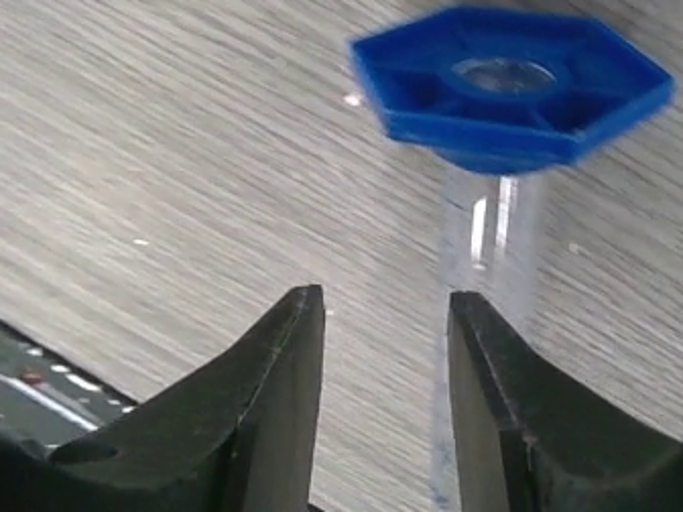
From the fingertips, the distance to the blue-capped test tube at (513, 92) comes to two inches.
